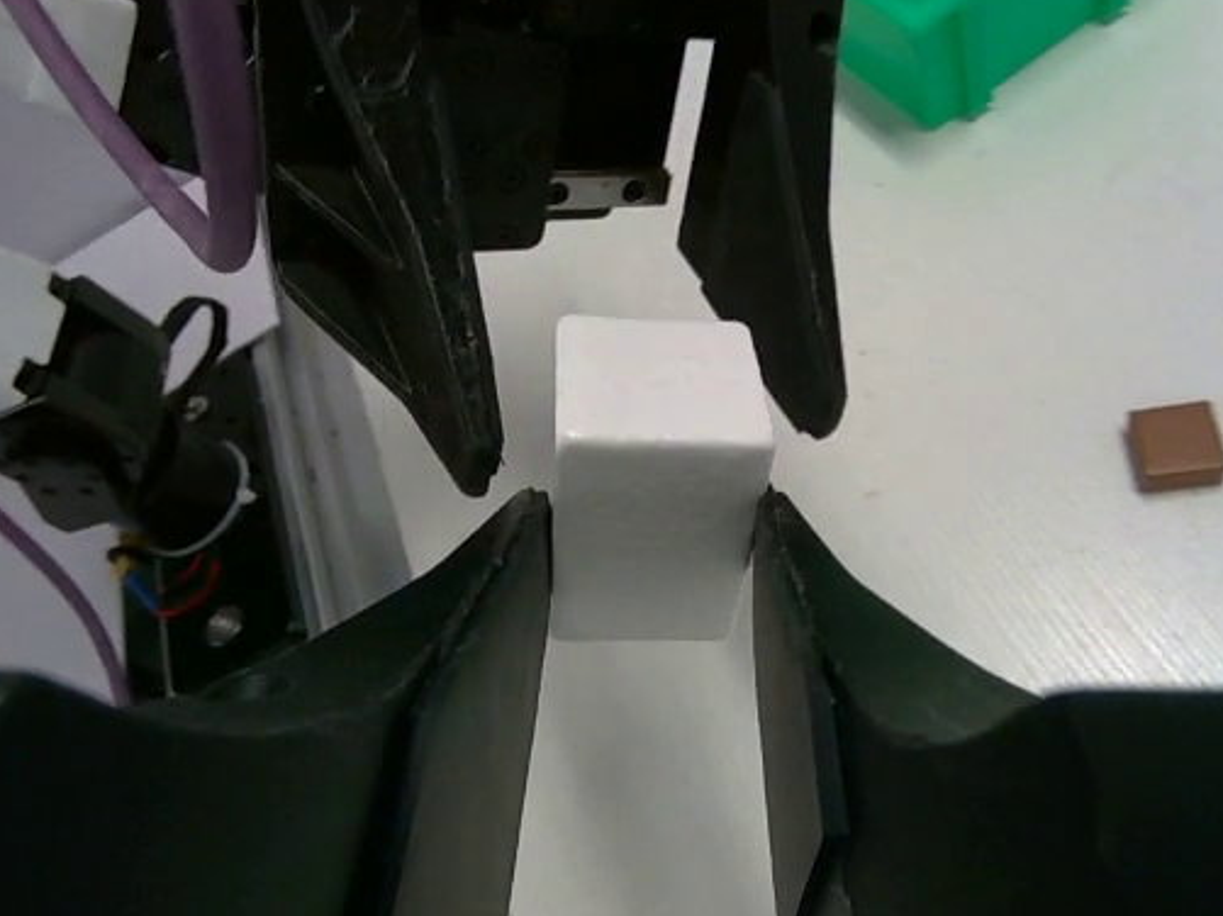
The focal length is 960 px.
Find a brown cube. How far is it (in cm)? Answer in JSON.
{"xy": [1173, 442], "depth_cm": 35.7}
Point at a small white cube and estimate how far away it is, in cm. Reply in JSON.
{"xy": [663, 442], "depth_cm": 12.7}
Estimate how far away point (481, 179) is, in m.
0.21
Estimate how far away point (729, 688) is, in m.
0.38
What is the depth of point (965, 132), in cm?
48.5
